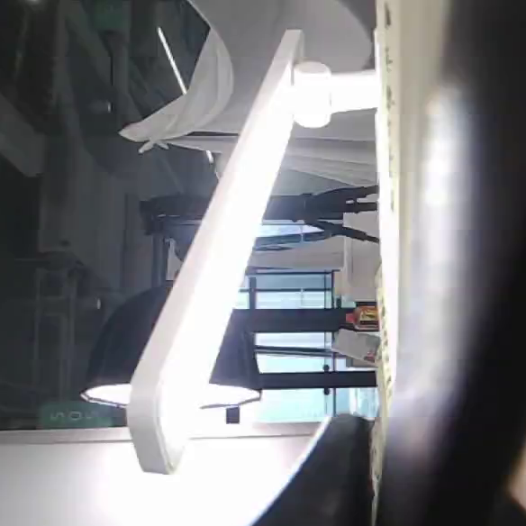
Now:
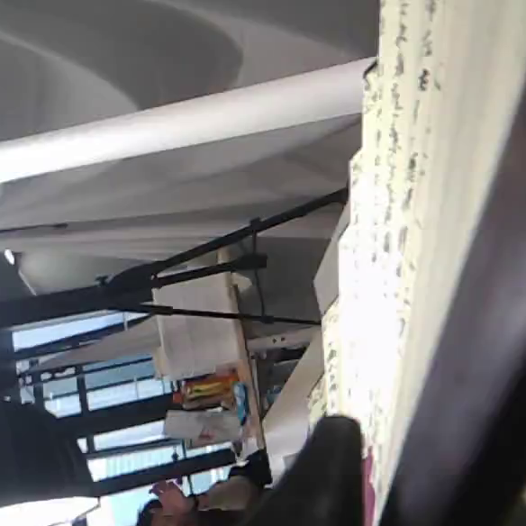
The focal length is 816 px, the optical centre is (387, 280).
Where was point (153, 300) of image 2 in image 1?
[344, 222]
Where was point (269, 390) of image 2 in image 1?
hidden
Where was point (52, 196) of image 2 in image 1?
hidden
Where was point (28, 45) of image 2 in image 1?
out of view
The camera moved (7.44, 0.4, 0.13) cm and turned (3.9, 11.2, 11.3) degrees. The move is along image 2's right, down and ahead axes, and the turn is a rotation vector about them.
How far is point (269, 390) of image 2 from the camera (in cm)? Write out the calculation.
Match in image 1: hidden, so can't triangulate
Depth ≈ 268.0 cm
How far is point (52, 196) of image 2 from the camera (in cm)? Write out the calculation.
Match in image 1: hidden, so can't triangulate
Depth ≈ 244.8 cm
